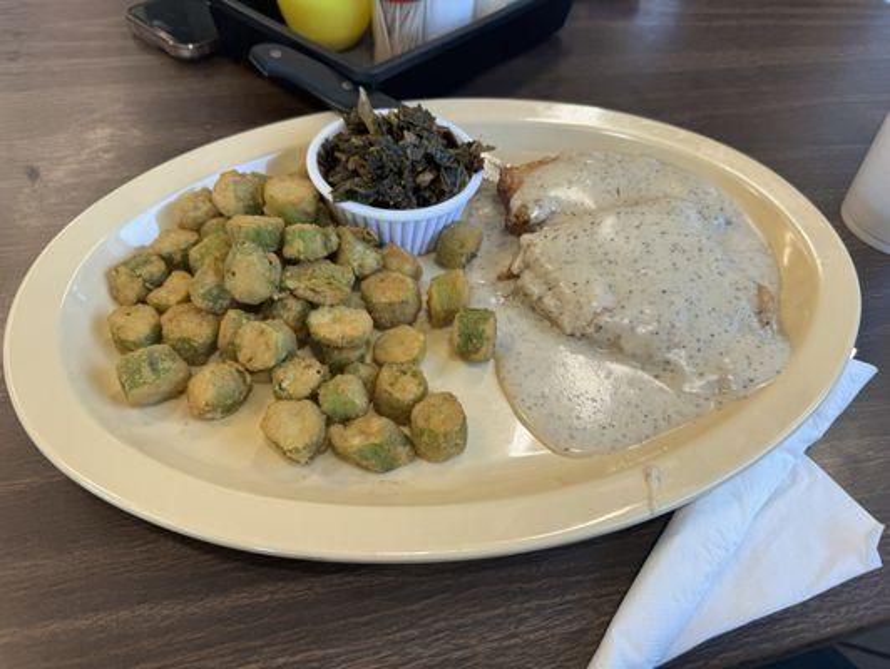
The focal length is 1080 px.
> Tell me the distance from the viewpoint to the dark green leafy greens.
I'd estimate 46.1 centimetres.
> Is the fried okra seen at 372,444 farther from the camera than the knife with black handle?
no
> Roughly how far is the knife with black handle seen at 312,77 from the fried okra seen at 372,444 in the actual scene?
Roughly 20.3 centimetres.
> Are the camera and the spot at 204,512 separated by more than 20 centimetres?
yes
